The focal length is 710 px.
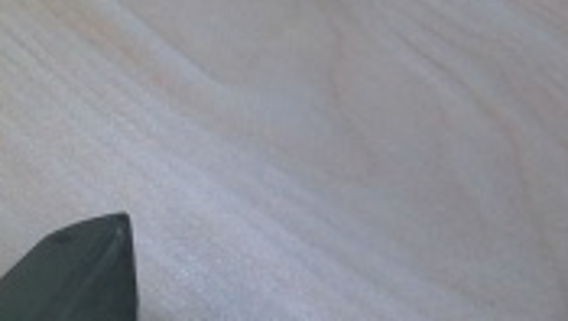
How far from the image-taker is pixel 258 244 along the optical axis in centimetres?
11.4

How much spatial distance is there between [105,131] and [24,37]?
1.16 inches

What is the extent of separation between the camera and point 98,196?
0.12 m

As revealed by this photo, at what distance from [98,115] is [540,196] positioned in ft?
0.26

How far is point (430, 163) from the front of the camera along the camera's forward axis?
121mm

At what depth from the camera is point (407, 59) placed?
5.25 inches

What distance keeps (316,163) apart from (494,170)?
0.100 feet

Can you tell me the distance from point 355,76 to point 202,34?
3.1 centimetres

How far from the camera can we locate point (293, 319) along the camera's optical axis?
0.11m

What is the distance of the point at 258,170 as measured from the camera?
0.12 metres

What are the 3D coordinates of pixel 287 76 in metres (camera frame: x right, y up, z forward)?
(0.001, 0.015, 0.133)

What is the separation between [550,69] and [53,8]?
0.10m

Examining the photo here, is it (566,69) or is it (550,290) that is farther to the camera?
(566,69)

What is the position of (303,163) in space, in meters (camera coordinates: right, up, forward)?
(0.004, -0.001, 0.122)

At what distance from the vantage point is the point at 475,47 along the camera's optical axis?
135 mm

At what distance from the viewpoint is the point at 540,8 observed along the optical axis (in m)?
0.14

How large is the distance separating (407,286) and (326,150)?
0.03 metres

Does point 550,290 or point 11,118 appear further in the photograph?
point 11,118

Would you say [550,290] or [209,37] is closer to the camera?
[550,290]

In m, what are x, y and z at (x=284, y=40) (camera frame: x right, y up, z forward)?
(0.000, 0.023, 0.138)

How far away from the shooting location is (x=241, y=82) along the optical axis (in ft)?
0.43
